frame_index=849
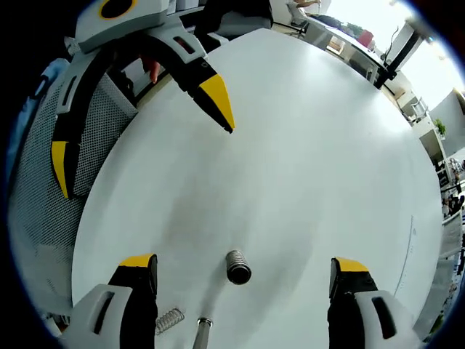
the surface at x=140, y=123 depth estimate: 0.173 metres
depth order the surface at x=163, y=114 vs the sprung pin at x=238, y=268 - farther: the surface at x=163, y=114
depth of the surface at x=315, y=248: 0.150 metres
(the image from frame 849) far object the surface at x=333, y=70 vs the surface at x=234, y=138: the surface at x=333, y=70
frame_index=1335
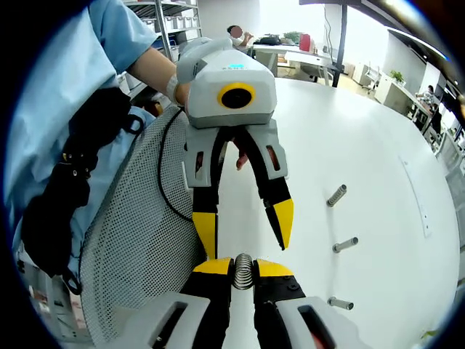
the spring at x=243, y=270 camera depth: 0.095 metres
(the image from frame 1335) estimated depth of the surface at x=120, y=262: 0.141 metres
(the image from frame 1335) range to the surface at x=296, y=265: 0.206 metres
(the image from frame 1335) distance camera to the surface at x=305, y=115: 0.399 metres
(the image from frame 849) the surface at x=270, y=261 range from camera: 0.143 metres
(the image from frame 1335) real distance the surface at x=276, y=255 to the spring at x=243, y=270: 0.144 metres
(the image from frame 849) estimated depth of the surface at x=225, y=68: 0.216 metres
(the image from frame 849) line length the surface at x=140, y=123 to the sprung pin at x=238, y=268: 0.217 metres
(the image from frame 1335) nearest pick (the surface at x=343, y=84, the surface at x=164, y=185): the surface at x=164, y=185
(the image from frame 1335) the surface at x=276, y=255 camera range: 0.218 metres
